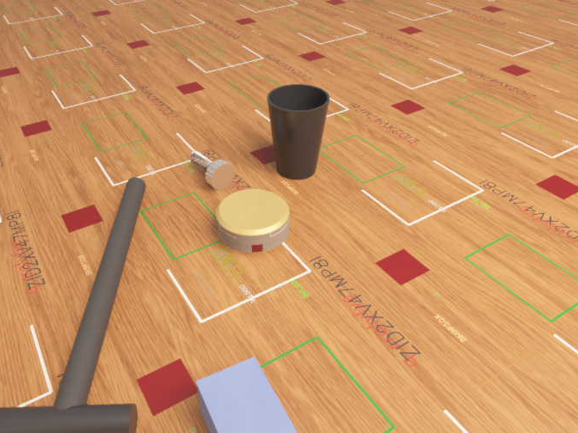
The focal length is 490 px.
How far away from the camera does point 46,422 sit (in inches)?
14.50

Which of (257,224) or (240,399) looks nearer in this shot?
(240,399)

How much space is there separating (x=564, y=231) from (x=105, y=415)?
0.532m

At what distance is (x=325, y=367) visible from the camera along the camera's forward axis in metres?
0.443

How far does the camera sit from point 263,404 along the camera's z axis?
363 mm

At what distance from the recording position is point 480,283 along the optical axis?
527mm

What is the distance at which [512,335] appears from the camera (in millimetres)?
476

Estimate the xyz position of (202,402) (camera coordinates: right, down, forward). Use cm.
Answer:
(-6.7, 14.4, 37.6)

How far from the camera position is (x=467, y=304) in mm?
504

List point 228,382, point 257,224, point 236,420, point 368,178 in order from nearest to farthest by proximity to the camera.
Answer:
point 236,420 → point 228,382 → point 257,224 → point 368,178

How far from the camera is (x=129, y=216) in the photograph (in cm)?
56.7

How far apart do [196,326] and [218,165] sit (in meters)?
0.232

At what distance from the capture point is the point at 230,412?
35.6 cm

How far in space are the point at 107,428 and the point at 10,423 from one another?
76mm

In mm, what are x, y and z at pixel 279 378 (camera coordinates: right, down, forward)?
(-9, 143, 433)

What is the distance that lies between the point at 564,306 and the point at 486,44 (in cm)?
74.0

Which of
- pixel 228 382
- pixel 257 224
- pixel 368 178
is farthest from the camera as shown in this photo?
pixel 368 178

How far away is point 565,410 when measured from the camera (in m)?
0.418

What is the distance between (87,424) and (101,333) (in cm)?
9.3

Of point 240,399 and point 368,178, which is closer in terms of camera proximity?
point 240,399

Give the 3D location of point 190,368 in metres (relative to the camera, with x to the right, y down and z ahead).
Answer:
(-0.089, 0.137, 0.438)

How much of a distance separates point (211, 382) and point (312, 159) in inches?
14.10
